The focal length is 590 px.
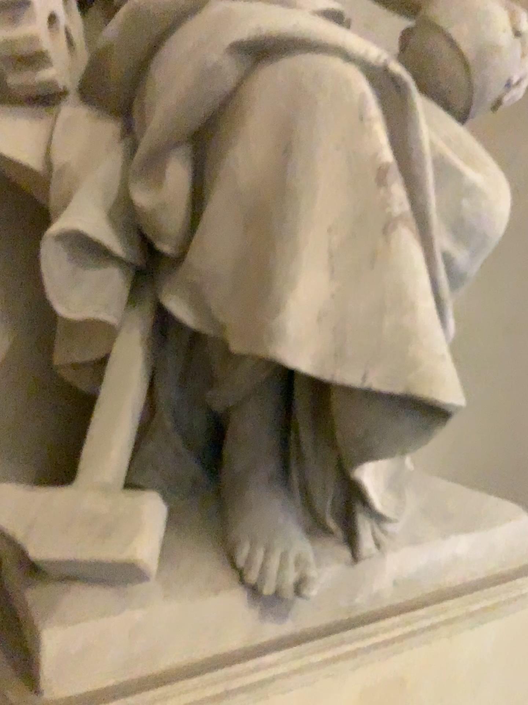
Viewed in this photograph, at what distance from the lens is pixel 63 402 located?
6.69 ft

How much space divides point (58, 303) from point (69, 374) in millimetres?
304

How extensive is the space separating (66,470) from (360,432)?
4.35ft

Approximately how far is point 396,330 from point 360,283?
98 millimetres

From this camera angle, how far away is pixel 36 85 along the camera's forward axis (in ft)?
4.72

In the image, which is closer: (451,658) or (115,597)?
(115,597)

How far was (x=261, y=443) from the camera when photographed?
1.38m

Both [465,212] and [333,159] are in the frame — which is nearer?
[333,159]

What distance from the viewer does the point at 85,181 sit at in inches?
57.5

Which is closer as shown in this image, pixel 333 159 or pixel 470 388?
pixel 333 159

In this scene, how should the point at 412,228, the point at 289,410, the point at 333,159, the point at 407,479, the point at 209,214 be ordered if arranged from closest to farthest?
the point at 333,159
the point at 412,228
the point at 209,214
the point at 289,410
the point at 407,479

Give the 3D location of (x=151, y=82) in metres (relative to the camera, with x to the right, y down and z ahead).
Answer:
(-0.26, -0.61, 1.36)

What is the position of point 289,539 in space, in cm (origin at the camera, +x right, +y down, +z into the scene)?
(5, 41, 128)

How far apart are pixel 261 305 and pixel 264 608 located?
2.23 feet

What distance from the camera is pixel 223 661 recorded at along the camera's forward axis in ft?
3.90

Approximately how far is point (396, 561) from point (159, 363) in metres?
0.78

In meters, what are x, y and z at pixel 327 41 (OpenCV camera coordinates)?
(0.11, -0.54, 1.04)

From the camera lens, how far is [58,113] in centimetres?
149

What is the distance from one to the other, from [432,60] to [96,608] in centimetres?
152

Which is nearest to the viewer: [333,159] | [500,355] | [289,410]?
[333,159]

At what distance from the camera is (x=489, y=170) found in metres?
1.44

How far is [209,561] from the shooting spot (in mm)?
1283

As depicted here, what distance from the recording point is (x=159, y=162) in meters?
1.22
